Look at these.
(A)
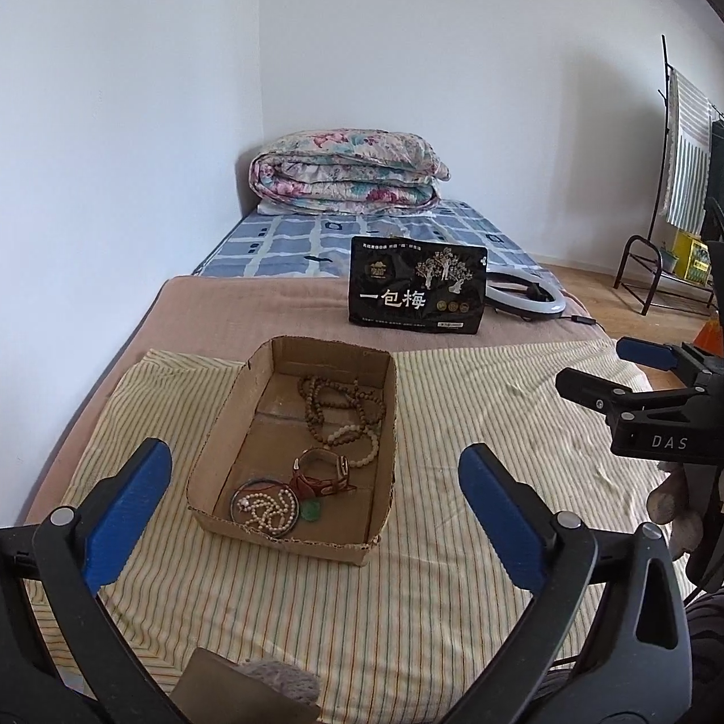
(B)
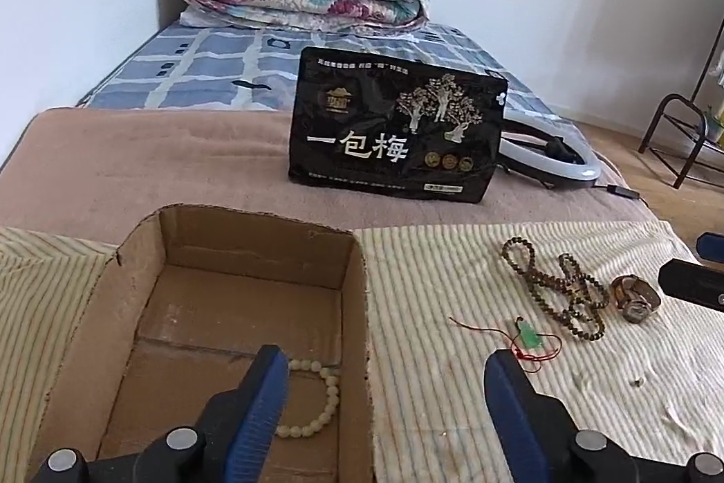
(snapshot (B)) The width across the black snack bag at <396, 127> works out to 15.0 cm.
